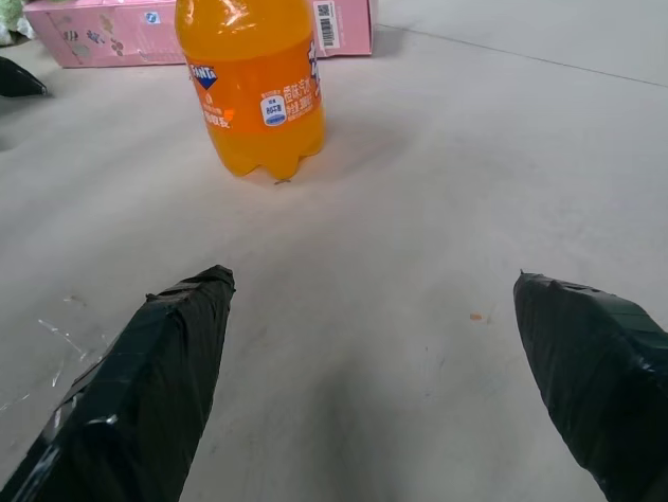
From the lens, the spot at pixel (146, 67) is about 33.9 centimetres away.
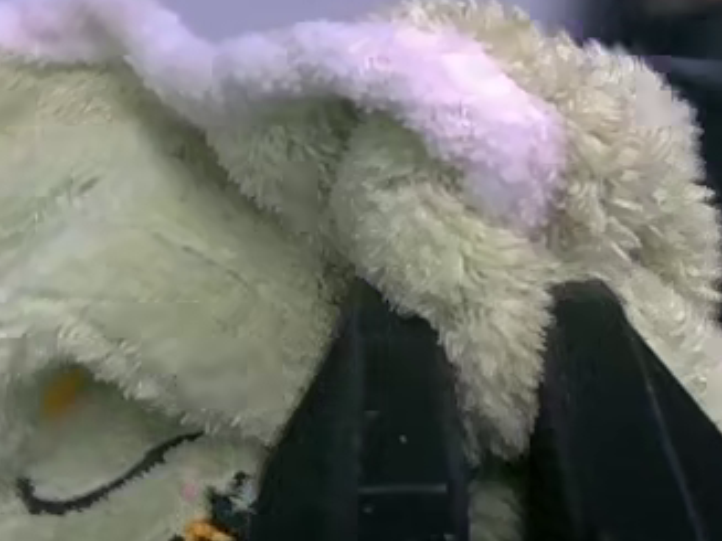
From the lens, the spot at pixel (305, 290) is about 9.9 centimetres away.
